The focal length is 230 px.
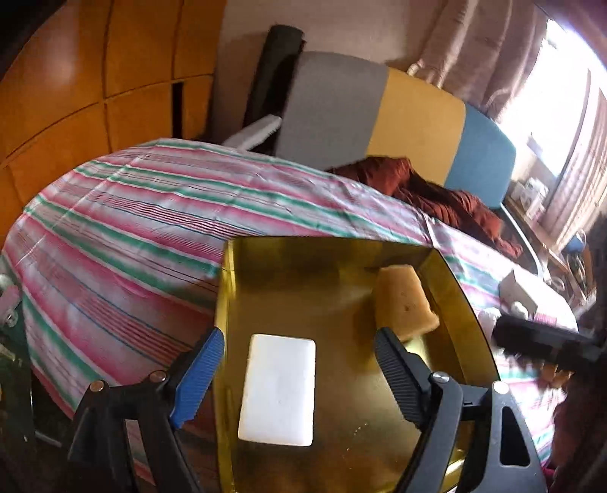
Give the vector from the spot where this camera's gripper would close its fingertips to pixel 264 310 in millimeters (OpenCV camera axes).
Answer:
(-35, 13, 112)

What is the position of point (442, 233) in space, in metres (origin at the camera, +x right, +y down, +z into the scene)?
(0.308, -0.069, 0.430)

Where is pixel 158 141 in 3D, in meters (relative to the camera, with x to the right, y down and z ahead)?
(-0.387, -0.344, 0.498)

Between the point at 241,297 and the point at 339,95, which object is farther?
the point at 339,95

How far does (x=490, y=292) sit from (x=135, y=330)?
562 mm

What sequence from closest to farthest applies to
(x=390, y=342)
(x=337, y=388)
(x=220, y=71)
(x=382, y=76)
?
(x=390, y=342) → (x=337, y=388) → (x=382, y=76) → (x=220, y=71)

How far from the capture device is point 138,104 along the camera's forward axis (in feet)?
1.84

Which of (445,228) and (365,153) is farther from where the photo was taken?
(365,153)

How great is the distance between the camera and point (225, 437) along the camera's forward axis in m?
0.14

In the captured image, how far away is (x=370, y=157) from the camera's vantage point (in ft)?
1.90

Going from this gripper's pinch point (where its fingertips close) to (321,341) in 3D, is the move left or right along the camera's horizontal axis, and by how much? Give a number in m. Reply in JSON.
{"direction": "right", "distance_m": 0.024}

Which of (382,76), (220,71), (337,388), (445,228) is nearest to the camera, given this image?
(337,388)

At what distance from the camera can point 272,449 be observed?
0.495 feet

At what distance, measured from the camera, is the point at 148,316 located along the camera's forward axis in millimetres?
210

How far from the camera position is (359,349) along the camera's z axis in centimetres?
22.9

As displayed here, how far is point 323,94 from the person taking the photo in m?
0.76

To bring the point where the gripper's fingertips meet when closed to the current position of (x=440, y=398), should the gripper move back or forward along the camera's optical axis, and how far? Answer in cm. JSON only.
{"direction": "back", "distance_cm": 7.1}

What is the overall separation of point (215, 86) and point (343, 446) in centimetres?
150.7

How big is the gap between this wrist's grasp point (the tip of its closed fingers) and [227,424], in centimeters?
11.2

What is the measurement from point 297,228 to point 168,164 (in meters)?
0.35

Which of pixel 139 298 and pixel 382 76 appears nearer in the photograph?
pixel 139 298

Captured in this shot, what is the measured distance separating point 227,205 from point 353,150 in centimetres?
72.9

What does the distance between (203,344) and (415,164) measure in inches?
40.43

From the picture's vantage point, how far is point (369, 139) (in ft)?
2.71

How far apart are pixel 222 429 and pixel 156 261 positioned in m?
0.22

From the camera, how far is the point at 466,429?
0.555ft

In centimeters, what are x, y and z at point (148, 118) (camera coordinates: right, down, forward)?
(-59.9, -58.9, 65.7)
